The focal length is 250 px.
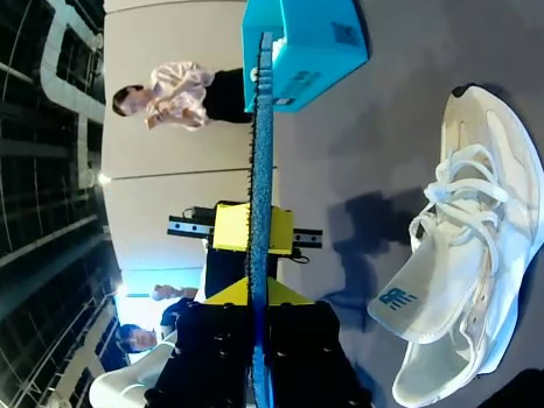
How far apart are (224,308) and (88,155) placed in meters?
6.197

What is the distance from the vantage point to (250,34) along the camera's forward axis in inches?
23.99

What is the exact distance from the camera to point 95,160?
457.1 cm

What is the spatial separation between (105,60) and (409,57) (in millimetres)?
2063

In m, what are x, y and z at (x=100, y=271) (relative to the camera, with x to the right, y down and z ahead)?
(-4.273, 1.781, 4.949)

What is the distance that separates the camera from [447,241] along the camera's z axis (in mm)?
135

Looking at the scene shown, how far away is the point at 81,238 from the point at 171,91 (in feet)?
16.694

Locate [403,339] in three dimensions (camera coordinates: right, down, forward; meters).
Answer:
(0.206, 0.214, 0.300)

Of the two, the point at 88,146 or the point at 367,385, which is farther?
the point at 88,146

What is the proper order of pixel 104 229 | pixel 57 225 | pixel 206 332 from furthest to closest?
pixel 104 229 > pixel 57 225 > pixel 206 332

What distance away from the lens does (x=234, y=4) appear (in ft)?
4.814

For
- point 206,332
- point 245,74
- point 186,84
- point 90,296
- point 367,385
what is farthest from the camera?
point 90,296

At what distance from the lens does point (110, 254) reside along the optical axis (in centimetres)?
525.7

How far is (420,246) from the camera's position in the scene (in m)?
0.154

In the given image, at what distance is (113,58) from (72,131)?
13.771 ft

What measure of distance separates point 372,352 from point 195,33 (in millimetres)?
2076

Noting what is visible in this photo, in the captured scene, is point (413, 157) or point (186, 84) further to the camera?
point (186, 84)

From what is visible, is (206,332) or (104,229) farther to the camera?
(104,229)

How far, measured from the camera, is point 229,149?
1.803 metres

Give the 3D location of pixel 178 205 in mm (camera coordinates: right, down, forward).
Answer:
(-727, 19, 1808)

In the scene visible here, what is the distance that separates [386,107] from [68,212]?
585.3 cm

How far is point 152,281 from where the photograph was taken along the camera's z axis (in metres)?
1.902

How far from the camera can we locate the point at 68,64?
10.785 feet
